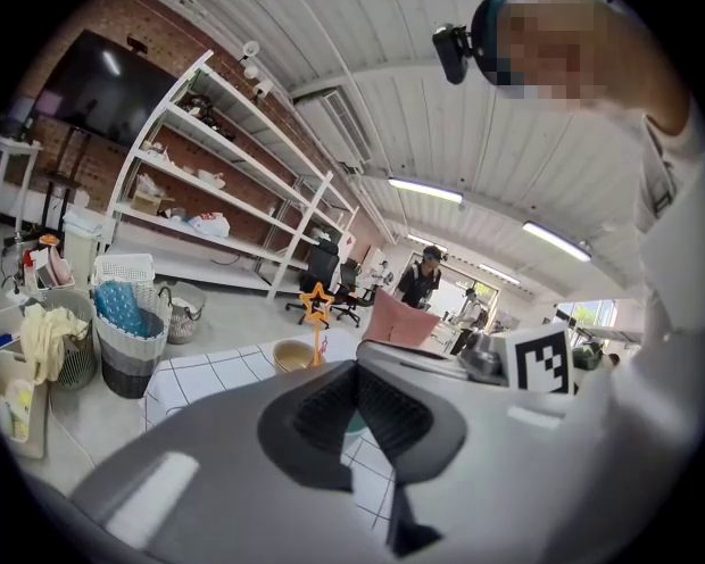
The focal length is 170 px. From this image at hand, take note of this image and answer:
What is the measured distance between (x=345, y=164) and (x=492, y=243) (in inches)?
142.62

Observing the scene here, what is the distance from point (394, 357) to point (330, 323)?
248.5 cm

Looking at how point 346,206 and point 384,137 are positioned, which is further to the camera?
point 346,206

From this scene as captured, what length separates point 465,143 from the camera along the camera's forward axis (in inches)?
58.77

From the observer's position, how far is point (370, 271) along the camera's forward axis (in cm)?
512.8

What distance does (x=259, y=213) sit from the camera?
1664mm

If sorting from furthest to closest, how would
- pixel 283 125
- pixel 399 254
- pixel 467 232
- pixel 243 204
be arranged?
pixel 399 254 → pixel 467 232 → pixel 283 125 → pixel 243 204

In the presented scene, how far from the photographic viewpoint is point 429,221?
13.157 ft

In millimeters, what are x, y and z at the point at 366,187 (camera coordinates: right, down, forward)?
(348, -2314, 3849)

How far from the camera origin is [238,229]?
204.6 cm

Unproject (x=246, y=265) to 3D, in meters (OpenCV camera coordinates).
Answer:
(-1.597, -0.246, 2.331)

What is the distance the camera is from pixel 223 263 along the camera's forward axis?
2.02 meters

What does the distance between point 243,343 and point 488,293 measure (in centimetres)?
674.0

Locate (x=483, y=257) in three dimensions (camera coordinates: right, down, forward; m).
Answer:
(3.364, -0.619, 3.761)

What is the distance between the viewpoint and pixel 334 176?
9.912 feet

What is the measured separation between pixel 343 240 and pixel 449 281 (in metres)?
4.16

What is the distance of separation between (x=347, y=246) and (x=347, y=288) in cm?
123.5

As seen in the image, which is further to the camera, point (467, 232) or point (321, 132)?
point (467, 232)

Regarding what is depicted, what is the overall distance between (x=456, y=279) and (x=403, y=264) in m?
1.97

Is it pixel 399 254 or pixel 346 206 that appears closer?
pixel 346 206

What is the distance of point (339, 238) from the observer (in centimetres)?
303.1

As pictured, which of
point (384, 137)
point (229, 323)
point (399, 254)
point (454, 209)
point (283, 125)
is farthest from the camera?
point (399, 254)

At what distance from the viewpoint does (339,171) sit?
2946mm
